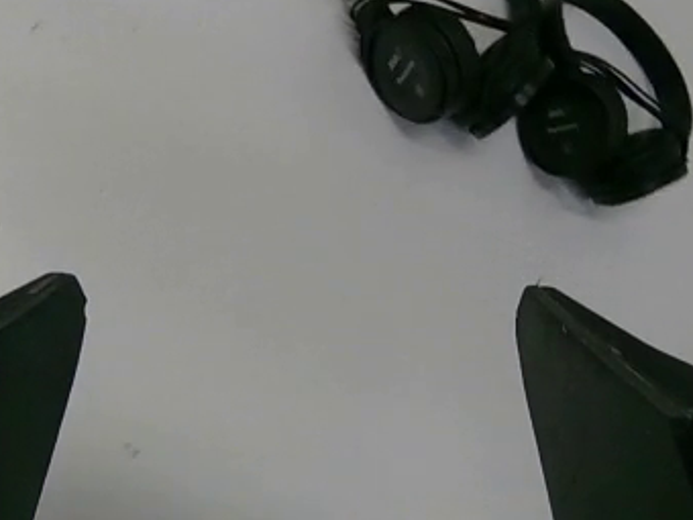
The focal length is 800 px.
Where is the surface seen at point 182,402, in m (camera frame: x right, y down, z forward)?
(-0.082, 0.070, 0.402)

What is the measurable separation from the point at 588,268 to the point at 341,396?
21.9cm

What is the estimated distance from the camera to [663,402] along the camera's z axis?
0.291 ft

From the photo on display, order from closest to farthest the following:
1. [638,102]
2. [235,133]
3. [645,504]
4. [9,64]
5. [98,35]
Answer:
[645,504]
[9,64]
[98,35]
[235,133]
[638,102]

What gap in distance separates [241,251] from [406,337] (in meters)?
0.115

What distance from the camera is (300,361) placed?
439 millimetres

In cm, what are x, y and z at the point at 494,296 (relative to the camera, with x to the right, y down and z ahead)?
(9.4, 2.3, 51.7)

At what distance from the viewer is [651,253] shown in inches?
23.74

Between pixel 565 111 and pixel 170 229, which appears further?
pixel 565 111

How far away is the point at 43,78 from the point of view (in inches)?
15.03

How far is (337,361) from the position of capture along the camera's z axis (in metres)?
0.450

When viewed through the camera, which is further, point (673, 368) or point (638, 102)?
point (638, 102)

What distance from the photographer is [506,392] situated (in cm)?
51.2

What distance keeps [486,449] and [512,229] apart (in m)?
0.142

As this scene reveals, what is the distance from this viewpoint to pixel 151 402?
1.289 feet

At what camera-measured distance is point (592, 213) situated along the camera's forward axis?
57.5cm

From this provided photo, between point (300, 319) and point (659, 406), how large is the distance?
0.359 metres

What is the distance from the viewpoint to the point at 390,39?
0.452 m

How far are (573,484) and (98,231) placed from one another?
1.030ft

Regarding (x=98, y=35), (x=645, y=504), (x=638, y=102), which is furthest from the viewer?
(x=638, y=102)

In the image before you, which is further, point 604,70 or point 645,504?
point 604,70

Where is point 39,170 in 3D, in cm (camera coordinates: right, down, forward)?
(-14.6, -4.3, 37.6)

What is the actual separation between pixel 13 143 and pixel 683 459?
0.355 meters
